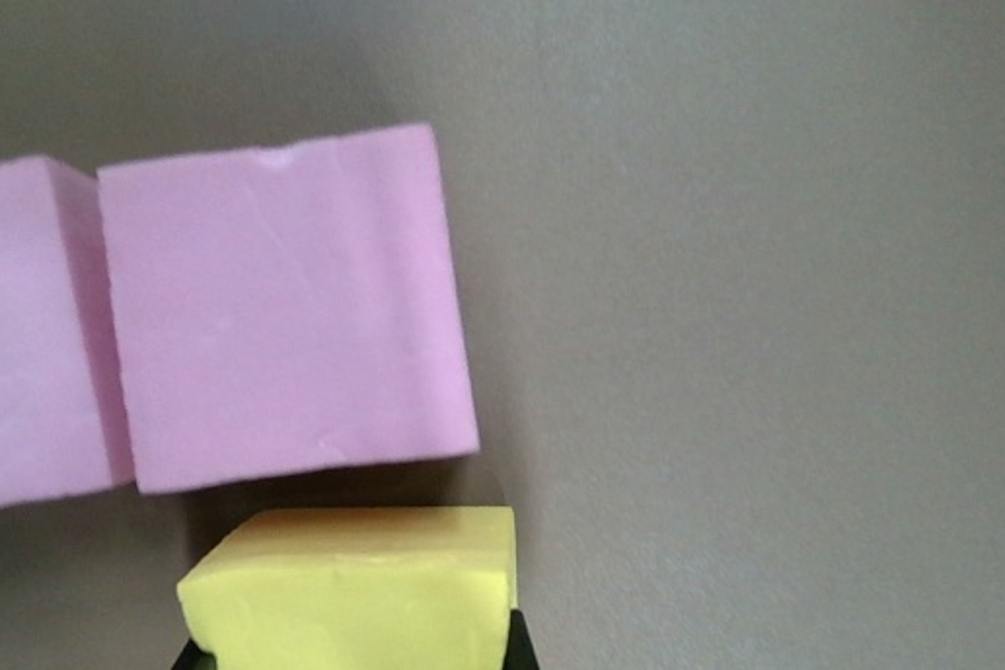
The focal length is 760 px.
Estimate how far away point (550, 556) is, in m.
0.190
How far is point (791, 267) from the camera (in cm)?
18.8
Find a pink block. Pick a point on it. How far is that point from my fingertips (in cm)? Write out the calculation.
Where the fingertips would meet: at (363, 645), depth ≈ 16.4 cm
Pink block: at (285, 289), depth ≈ 13.3 cm
Forward = object depth − fingertip depth = 13.3 − 16.4 = -3.1 cm
Right of the fingertips ≈ -1.2 cm
Down from the fingertips ≈ -7.4 cm
Total distance = √(forward² + right² + down²) = √((-3.1)² + (-1.2)² + (-7.4)²) = 8.1 cm
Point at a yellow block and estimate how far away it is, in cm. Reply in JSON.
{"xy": [355, 626], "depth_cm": 12.9}
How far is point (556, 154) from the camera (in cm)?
19.2
